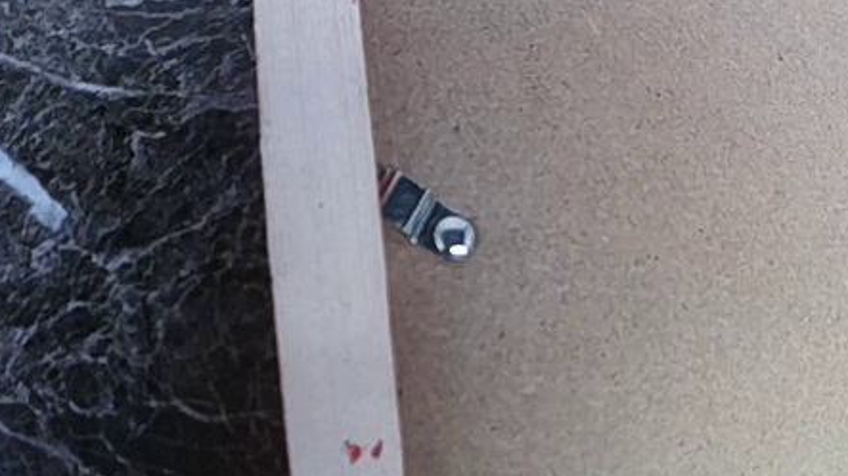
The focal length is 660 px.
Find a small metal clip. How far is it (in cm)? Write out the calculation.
Location: (431, 224)
Opposite edges: (380, 186), (470, 253)
Size in pixels = sqrt((470 - 380)**2 + (253 - 186)**2) = 112 px
Actual size ~ 1.8 cm
Depth = focal length * actual size / size in pixels = 660 * 1.8 / 112 = 10.6 cm
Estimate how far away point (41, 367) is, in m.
0.102
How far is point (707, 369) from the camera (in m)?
0.107
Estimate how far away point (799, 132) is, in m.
0.111
